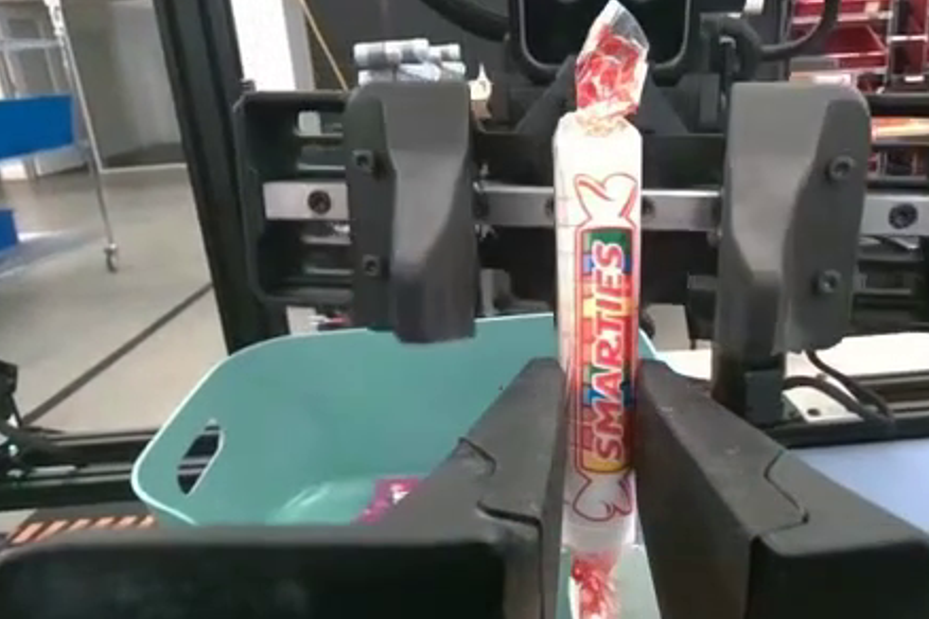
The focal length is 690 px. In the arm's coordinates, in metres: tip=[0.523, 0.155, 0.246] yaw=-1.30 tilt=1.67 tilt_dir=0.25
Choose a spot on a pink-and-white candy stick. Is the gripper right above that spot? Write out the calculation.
Pink-and-white candy stick: at (601, 244)
Spot straight below the gripper: (607, 382)
Offset right in the image ~ 0.001 m
Offset up in the image ~ -0.005 m (measured in the arm's xy plane; from this camera angle, the point appears above the landing spot)
Image right, in the arm's axes = (cos(yaw), sin(yaw)) = (cos(-1.30), sin(-1.30)) = (0.267, -0.964)
Image up, in the arm's axes = (-sin(yaw), cos(yaw)) = (0.964, 0.267)
Move = offset right * image right + offset up * image up = 0.001 * (0.267, -0.964) + (-0.005) * (0.964, 0.267) = (-0.005, -0.002) m
Target = tip + move = (0.523, 0.155) + (-0.005, -0.002) = (0.518, 0.153) m
Distance to move = sqrt((-0.005)**2 + (-0.002)**2) = 0.005 m
Lined up (within 0.02 m)? 0.005 < 0.02, so yes
